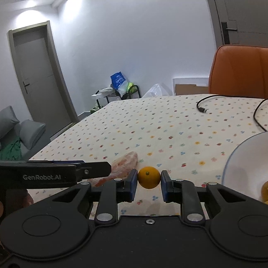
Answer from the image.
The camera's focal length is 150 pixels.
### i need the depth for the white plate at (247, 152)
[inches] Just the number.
5.8

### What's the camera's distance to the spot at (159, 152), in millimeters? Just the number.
252

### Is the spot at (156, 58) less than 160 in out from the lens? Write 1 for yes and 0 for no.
1

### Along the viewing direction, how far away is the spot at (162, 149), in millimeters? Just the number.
255

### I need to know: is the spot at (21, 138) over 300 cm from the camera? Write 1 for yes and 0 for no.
0

